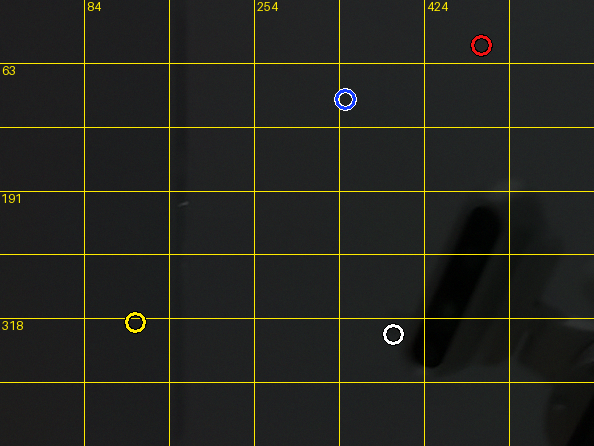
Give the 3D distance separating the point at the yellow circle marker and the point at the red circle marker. roughly 365 millimetres
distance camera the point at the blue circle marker roughly 878 millimetres
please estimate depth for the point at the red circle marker roughly 852 millimetres
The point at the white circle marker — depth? roughly 845 millimetres
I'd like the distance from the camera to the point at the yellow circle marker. roughly 881 millimetres
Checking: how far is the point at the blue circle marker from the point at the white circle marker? roughly 201 millimetres
